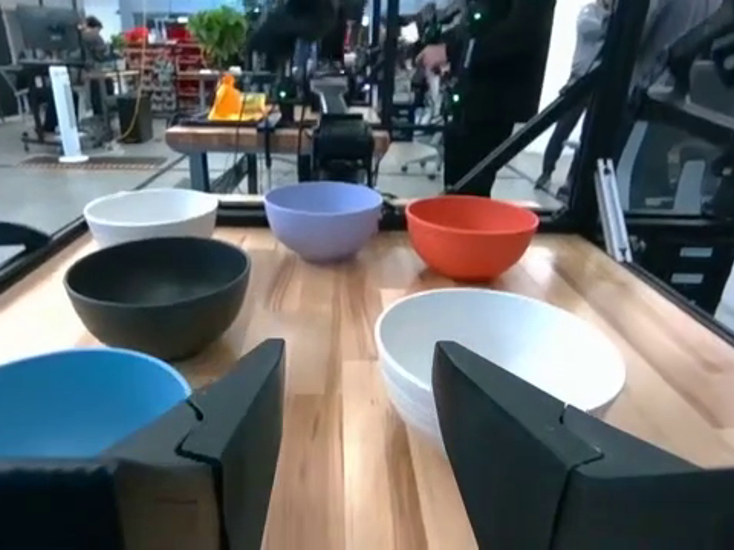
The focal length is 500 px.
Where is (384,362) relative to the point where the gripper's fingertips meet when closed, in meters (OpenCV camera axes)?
(0.009, 0.031, 0.182)

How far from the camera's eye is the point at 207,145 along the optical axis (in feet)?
5.192

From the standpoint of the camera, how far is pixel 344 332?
0.459 meters

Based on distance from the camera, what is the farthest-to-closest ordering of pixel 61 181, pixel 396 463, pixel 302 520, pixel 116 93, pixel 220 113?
pixel 116 93 → pixel 61 181 → pixel 220 113 → pixel 396 463 → pixel 302 520

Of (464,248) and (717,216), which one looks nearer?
(464,248)

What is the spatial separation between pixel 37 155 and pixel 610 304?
17.711ft

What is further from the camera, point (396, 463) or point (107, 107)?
point (107, 107)

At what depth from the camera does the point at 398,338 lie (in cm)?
35.3

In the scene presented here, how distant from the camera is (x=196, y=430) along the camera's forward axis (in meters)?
0.064

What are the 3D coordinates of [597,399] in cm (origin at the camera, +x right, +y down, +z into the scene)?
(12.9, 7.1, 29.1)

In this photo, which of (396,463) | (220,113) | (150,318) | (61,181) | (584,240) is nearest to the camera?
(396,463)

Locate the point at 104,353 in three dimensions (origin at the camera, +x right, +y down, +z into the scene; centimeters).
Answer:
(-15.7, 4.7, 28.1)

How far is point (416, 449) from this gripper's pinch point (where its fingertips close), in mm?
237

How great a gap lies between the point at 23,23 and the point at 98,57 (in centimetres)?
65.9

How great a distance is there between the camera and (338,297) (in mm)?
527

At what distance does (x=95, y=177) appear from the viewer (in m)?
3.928

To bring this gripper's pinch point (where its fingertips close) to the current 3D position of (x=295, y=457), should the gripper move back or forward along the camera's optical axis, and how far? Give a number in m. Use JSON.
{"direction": "forward", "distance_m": 0.199}

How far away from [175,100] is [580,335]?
498.3cm

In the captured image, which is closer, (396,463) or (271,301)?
(396,463)

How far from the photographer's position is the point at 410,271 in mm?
600

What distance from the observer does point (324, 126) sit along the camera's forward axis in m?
0.705

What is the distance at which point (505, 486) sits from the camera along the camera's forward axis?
0.077m

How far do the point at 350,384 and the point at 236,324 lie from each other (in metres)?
0.137

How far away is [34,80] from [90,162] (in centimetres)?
95.9

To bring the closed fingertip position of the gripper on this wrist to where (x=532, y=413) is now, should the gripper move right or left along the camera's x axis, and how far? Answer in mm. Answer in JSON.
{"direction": "right", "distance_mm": 24}

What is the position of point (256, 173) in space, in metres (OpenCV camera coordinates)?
(-0.446, -0.406, 1.954)

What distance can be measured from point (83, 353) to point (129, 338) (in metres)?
0.069
